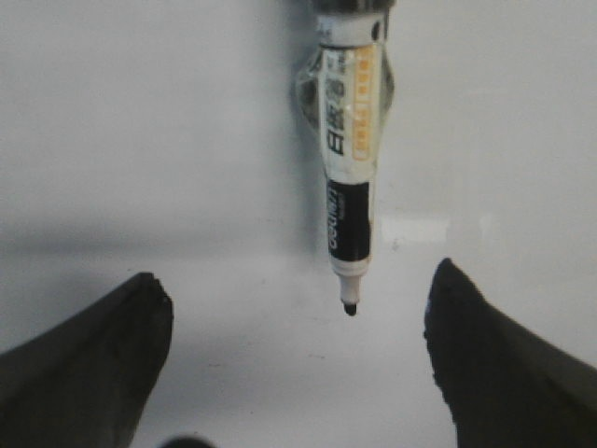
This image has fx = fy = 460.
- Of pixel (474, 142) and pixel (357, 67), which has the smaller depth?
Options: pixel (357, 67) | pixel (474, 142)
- pixel (357, 67)
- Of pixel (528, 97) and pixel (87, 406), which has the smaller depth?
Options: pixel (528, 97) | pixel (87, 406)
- pixel (87, 406)
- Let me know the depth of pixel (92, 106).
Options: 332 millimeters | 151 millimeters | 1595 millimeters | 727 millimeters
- 151 millimeters
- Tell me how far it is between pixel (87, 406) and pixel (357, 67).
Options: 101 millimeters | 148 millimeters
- 101 millimeters
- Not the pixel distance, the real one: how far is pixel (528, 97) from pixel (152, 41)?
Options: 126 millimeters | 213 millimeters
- 126 millimeters
